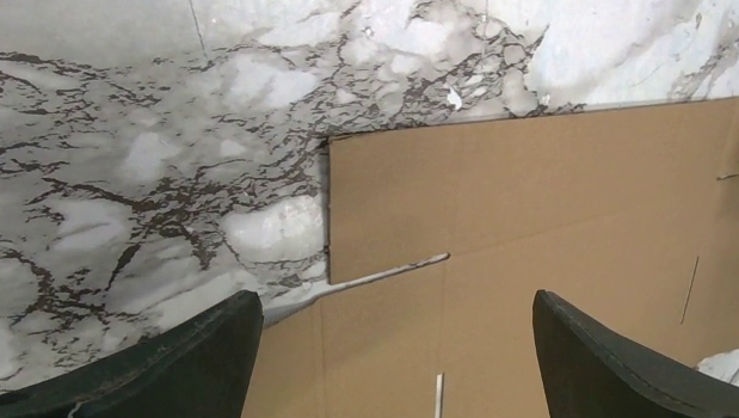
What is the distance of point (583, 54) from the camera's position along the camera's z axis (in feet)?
0.777

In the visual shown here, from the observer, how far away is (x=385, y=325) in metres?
0.215

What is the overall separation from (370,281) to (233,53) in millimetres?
97

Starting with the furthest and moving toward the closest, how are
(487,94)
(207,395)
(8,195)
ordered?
(487,94), (8,195), (207,395)

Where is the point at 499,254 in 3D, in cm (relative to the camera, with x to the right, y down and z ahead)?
(6.3, 2.2, 24.3)

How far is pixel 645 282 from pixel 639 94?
0.440 feet

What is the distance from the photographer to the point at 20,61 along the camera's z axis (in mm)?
131

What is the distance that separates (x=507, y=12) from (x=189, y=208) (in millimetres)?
142

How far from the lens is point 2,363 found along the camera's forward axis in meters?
0.146

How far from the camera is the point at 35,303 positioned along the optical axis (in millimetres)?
146

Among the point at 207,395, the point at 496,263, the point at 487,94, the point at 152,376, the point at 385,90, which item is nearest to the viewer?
the point at 152,376

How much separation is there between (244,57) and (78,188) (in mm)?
57

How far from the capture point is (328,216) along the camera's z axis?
0.187m

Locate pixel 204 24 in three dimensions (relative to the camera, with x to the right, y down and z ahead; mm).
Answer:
(-45, -51, 150)

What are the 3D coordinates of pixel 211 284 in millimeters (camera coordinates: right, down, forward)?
(-50, 25, 171)

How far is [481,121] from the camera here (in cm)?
21.4

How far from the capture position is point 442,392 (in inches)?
9.77

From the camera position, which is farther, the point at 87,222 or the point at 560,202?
the point at 560,202

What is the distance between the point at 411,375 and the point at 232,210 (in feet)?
0.386

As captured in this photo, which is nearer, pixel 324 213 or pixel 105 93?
pixel 105 93

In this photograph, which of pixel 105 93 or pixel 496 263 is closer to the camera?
pixel 105 93

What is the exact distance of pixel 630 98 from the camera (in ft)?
0.877

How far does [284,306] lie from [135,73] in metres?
0.089
